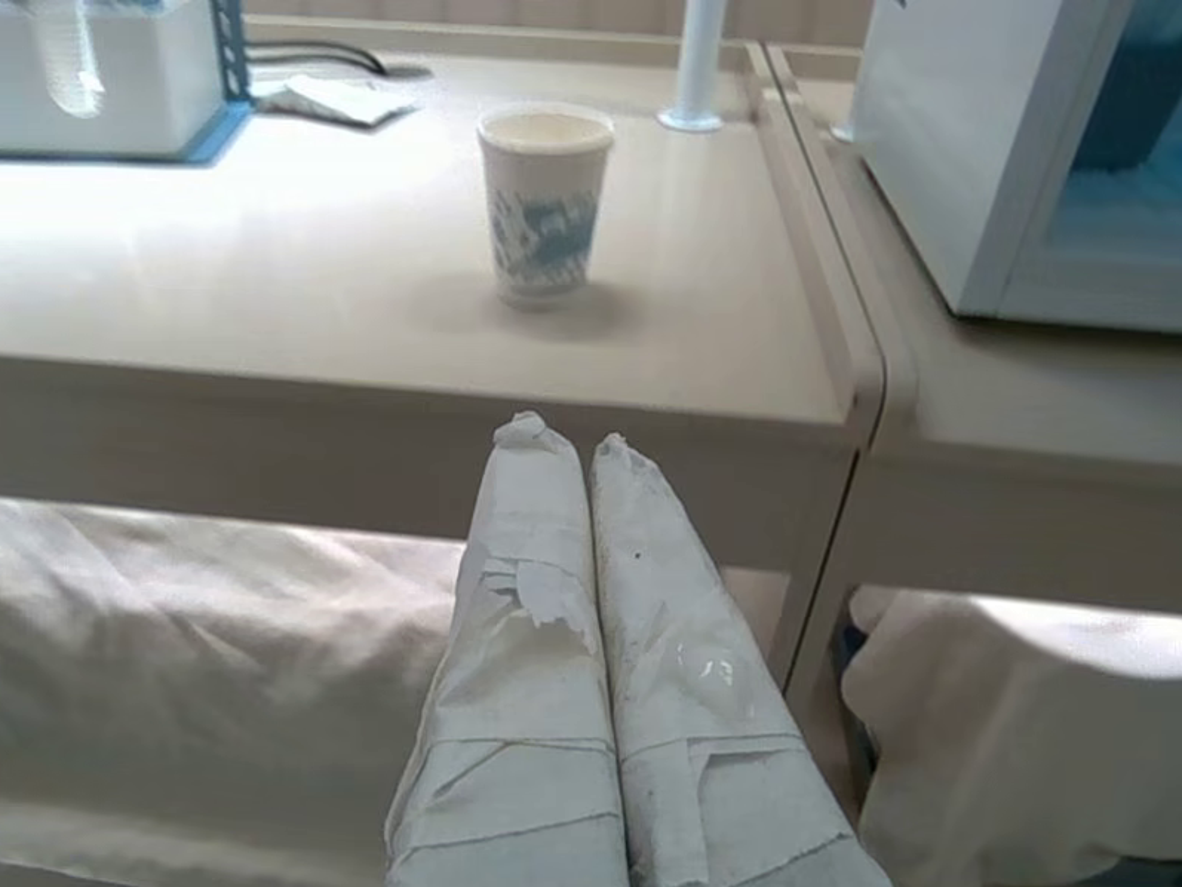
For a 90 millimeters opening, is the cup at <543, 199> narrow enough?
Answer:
Yes
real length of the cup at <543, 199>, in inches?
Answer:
Judging from the image, the cup at <543, 199> is about 4.2 inches long.
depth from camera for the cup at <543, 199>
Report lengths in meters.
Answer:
The cup at <543, 199> lies at roughly 0.513 meters from the camera.
